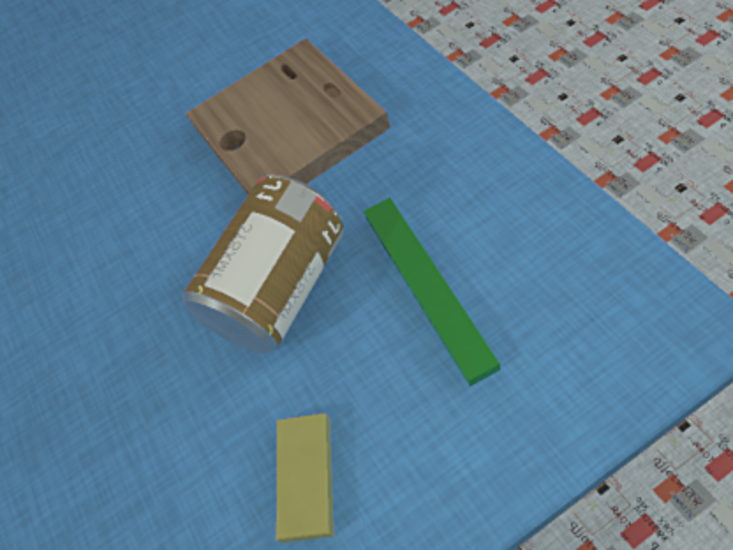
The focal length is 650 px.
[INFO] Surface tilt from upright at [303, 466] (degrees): 90°
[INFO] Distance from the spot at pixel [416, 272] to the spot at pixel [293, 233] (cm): 9.4 cm
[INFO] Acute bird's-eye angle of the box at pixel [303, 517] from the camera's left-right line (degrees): 86°
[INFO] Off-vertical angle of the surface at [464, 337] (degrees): 90°
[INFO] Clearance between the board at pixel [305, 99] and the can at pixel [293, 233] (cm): 2.1 cm
